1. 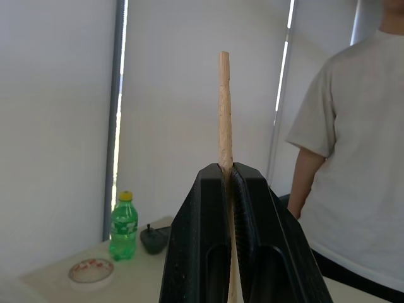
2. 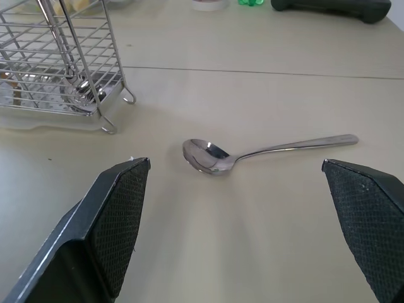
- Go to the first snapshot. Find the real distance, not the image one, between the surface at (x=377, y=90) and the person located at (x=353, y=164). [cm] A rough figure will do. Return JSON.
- {"answer_cm": 20}
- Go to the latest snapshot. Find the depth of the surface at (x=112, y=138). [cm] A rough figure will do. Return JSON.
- {"answer_cm": 26}
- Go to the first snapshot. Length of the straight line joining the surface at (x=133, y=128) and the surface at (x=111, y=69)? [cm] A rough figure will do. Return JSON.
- {"answer_cm": 21}
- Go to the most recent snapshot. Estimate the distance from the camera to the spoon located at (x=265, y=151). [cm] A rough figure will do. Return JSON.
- {"answer_cm": 23}
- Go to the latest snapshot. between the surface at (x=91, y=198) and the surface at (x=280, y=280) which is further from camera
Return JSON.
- {"answer": "surface at (x=280, y=280)"}
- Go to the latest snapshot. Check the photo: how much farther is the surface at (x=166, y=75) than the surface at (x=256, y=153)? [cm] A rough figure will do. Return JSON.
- {"answer_cm": 10}
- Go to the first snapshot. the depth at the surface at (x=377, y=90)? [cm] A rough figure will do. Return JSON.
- {"answer_cm": 64}
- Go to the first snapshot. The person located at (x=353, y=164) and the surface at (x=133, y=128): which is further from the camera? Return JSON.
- {"answer": "surface at (x=133, y=128)"}
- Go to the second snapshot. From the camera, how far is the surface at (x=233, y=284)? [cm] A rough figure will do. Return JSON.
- {"answer_cm": 15}
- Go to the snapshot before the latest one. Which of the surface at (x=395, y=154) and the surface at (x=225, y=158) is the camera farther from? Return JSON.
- {"answer": "surface at (x=395, y=154)"}
